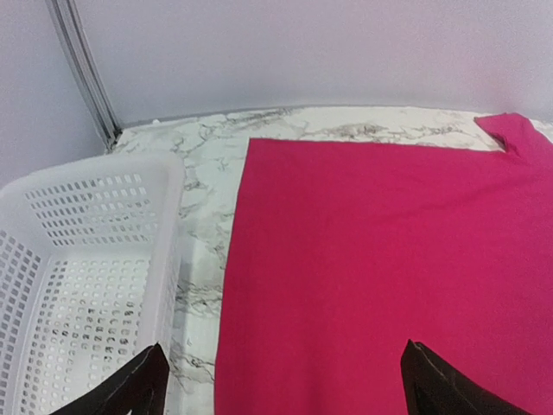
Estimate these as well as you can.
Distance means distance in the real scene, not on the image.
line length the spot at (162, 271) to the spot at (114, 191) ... 0.133 m
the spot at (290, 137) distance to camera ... 0.401 m
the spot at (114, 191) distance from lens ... 0.242 m
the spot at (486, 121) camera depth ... 0.432 m
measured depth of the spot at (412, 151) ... 0.376 m
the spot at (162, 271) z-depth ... 0.158 m
